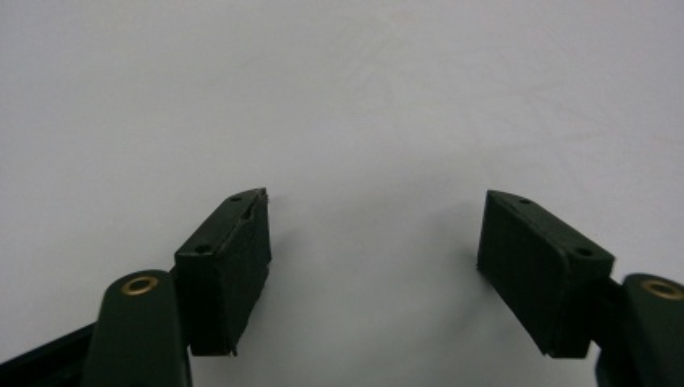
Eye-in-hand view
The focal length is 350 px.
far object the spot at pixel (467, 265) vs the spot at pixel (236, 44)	the spot at pixel (236, 44)
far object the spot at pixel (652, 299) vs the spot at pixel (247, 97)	the spot at pixel (247, 97)
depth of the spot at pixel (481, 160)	17.8cm
